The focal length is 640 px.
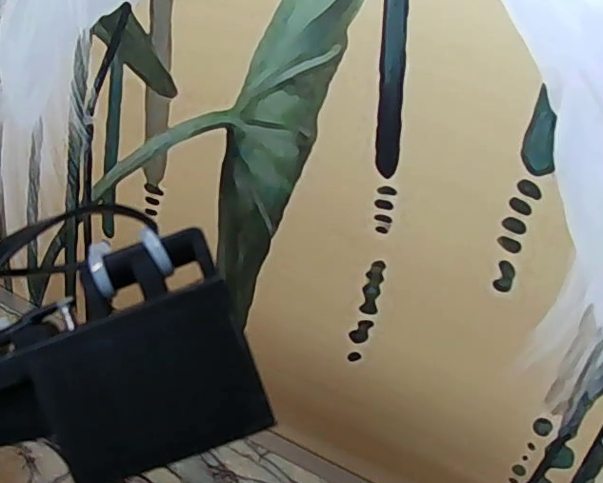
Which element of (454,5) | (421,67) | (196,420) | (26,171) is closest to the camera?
(196,420)

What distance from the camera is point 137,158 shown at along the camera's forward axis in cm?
49.4

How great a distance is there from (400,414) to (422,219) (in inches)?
5.82

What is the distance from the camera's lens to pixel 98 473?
0.109 metres

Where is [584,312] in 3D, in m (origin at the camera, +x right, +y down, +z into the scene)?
(0.178, 0.038, 0.366)

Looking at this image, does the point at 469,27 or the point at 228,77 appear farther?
the point at 228,77

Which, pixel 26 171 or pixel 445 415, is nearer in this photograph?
pixel 445 415

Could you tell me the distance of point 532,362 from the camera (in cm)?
39.2

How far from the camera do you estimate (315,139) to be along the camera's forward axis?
0.419 meters

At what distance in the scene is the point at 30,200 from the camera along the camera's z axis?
57.3cm

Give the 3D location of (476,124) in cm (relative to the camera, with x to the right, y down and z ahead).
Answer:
(10.6, -7.1, 36.6)

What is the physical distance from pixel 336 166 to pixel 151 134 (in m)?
0.154

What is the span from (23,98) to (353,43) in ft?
1.051

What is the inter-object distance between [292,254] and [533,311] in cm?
17.4

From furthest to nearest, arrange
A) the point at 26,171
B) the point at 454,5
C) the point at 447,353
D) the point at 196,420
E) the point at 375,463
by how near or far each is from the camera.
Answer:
1. the point at 26,171
2. the point at 375,463
3. the point at 447,353
4. the point at 454,5
5. the point at 196,420

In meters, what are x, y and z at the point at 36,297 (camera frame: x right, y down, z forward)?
(-0.268, 0.054, 0.612)

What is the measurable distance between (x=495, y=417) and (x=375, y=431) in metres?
0.098

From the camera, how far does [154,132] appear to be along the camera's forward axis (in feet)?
1.571

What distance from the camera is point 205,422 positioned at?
0.373 feet

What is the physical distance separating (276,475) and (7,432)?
361 millimetres

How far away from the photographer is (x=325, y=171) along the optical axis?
16.66 inches

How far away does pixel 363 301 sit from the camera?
440 mm

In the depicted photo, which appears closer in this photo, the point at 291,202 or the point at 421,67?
the point at 421,67
